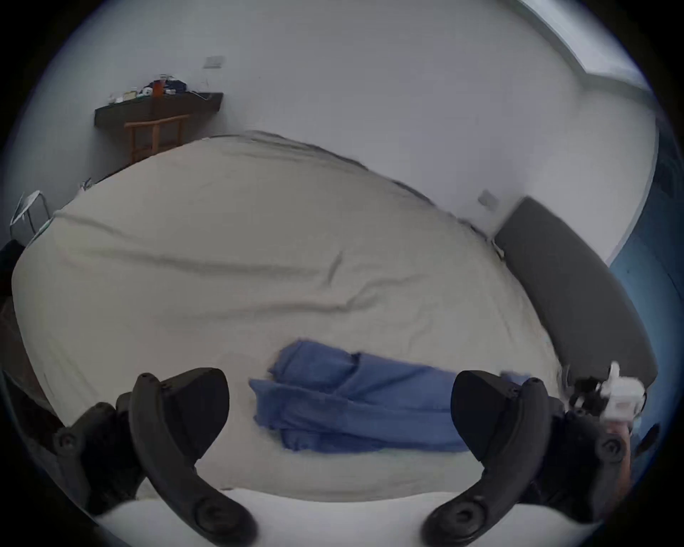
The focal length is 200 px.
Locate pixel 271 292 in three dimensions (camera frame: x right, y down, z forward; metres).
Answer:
(-0.106, 0.027, 0.293)

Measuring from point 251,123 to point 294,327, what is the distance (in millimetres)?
1407

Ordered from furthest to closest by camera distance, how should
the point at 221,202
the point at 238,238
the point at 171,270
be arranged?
the point at 221,202 → the point at 238,238 → the point at 171,270

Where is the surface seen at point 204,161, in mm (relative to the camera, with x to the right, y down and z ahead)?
(-477, -390, 524)

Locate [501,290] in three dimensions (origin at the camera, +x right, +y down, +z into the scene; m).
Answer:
(0.647, 0.067, 0.661)

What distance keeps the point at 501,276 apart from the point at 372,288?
820 mm

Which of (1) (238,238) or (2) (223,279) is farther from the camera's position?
(1) (238,238)

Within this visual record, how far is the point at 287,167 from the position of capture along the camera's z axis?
2.230 feet

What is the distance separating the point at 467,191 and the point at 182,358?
158.2cm

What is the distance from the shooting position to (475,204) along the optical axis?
119.7 centimetres

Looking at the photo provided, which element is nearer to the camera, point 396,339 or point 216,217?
point 396,339

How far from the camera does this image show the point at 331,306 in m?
0.32

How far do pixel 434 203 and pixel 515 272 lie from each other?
72.8cm

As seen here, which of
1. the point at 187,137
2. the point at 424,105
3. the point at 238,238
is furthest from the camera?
the point at 187,137

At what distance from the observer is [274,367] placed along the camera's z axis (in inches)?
8.63

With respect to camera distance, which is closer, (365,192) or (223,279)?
(223,279)

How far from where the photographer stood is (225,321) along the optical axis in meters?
0.23

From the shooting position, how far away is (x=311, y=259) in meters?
0.38

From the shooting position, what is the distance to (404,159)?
1.10 metres

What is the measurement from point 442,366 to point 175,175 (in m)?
0.82

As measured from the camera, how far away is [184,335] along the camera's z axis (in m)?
0.20

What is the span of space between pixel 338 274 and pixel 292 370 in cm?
19.9

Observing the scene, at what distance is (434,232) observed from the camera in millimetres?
759
